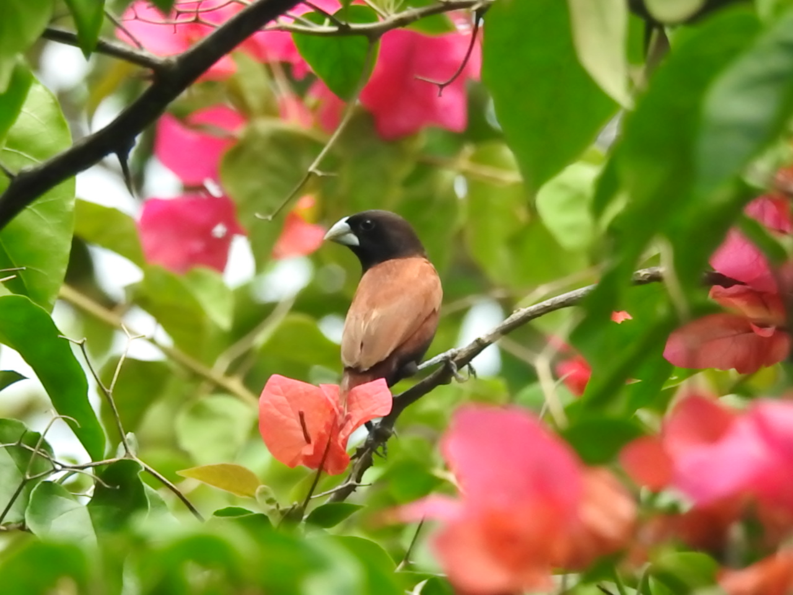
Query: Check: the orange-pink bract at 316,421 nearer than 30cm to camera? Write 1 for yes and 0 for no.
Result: 0
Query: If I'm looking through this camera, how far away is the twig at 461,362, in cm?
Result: Roughly 67.4cm.
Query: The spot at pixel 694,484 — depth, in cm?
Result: Roughly 42.8cm.
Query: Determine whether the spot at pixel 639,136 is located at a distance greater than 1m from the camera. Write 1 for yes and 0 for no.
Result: 0
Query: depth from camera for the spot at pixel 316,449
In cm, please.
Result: Roughly 64.6cm.
